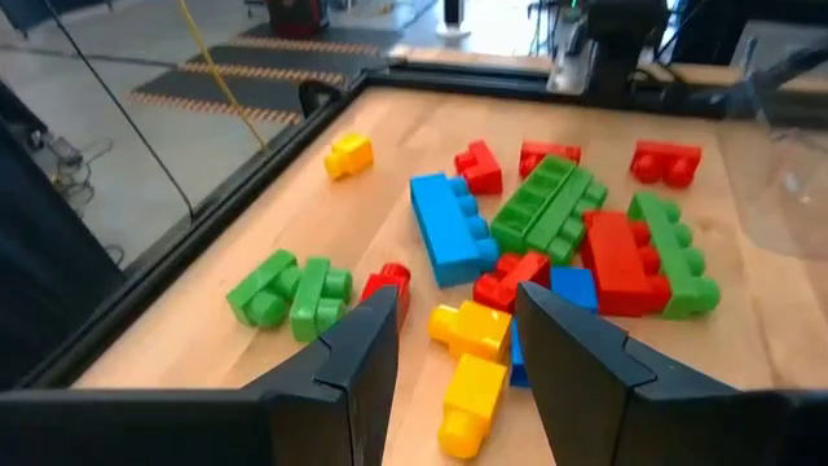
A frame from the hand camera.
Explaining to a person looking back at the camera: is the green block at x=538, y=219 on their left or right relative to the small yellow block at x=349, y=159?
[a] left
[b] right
[a] left
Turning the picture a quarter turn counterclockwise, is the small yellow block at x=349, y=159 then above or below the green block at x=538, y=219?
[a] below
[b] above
[a] below
